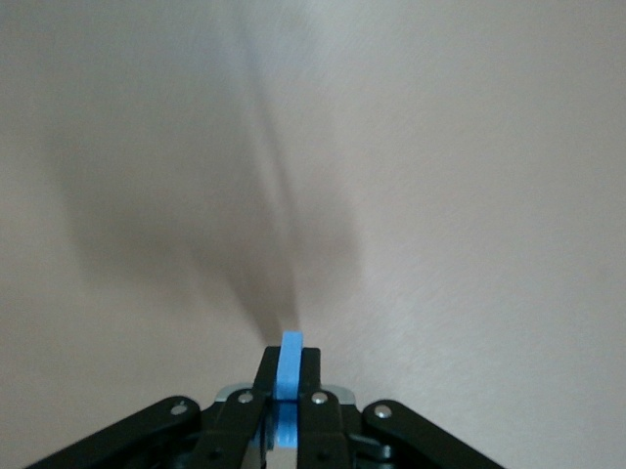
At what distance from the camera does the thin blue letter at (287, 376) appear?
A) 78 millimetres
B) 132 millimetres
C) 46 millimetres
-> B
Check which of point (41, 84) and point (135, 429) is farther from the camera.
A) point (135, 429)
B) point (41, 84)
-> B
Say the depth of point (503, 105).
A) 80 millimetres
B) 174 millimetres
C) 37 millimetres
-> B
